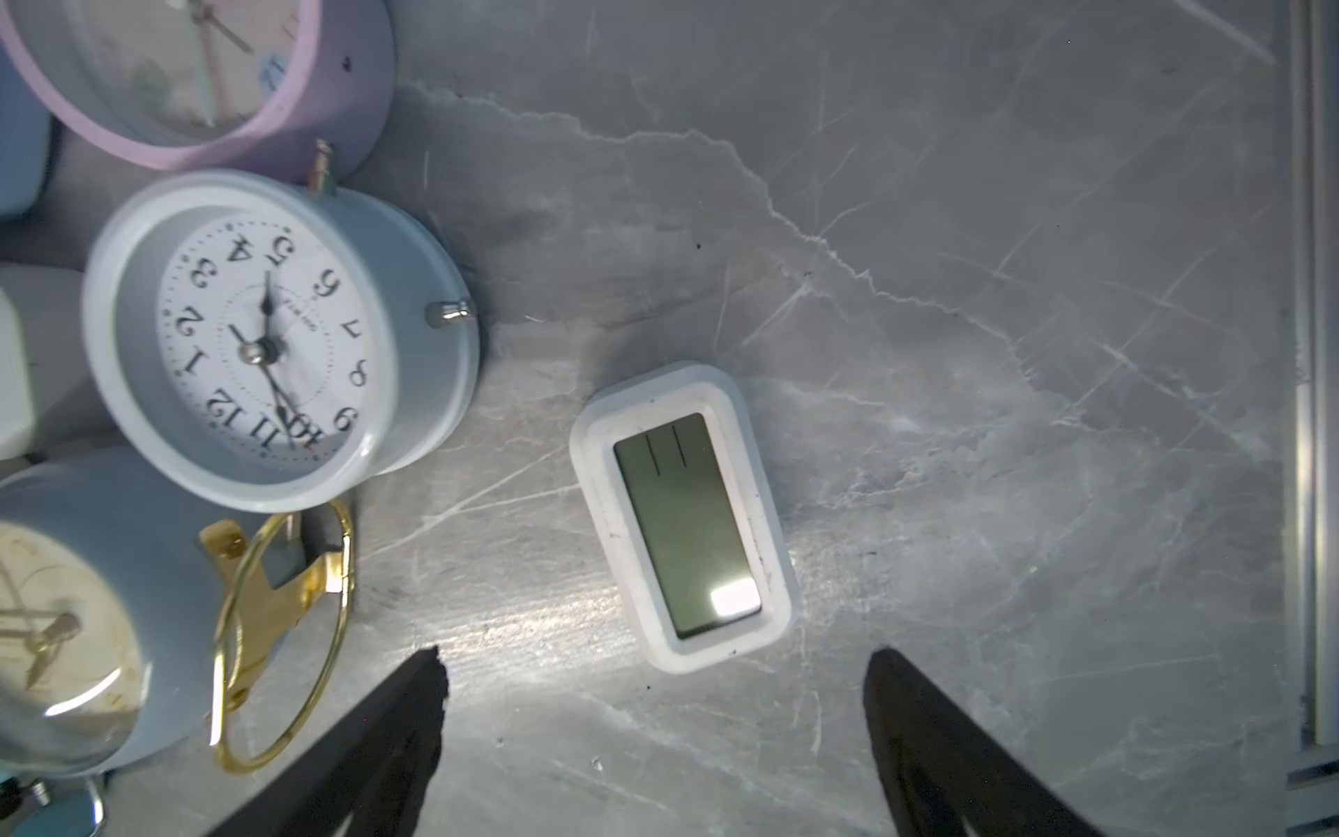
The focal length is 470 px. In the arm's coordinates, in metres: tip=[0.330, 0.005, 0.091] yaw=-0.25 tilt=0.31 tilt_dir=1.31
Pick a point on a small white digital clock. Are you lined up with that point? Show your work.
Small white digital clock: at (684, 518)
Spot straight below the gripper: (658, 556)
Gap right in the image ≈ 0.008 m
Gap up in the image ≈ 0.012 m
Image right, in the arm's axes = (cos(yaw), sin(yaw)) = (cos(-0.25), sin(-0.25)) = (0.969, -0.247)
Image up, in the arm's axes = (-sin(yaw), cos(yaw)) = (0.247, 0.969)
Move = gap right × image right + gap up × image up = 0.008 × (0.969, -0.247) + 0.012 × (0.247, 0.969) = (0.011, 0.010) m
New position = tip + move = (0.330, 0.005) + (0.011, 0.010) = (0.341, 0.015) m
Length of the move = √(0.011² + 0.010²) = 0.015 m
Lined up (within 0.02 m)? 0.015 < 0.02, so yes
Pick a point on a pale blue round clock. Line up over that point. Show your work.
Pale blue round clock: at (283, 340)
Spot straight below the gripper: (658, 556)
Gap right in the image ≈ -0.101 m
Gap up in the image ≈ 0.062 m
Image right, in the arm's axes = (cos(yaw), sin(yaw)) = (cos(-0.25), sin(-0.25)) = (0.969, -0.247)
Image up, in the arm's axes = (-sin(yaw), cos(yaw)) = (0.247, 0.969)
Move = gap right × image right + gap up × image up = -0.101 × (0.969, -0.247) + 0.062 × (0.247, 0.969) = (-0.083, 0.085) m
New position = tip + move = (0.330, 0.005) + (-0.083, 0.085) = (0.247, 0.090) m
Length of the move = √((-0.083)² + 0.085²) = 0.119 m
Lined up before moving (within 0.02 m)? 0.119 ≥ 0.02, so no
